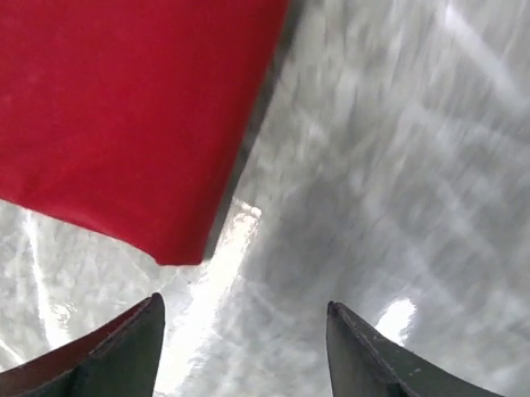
Query: The red cloth at x=90, y=104 left of the gripper? (yes/no)
Result: yes
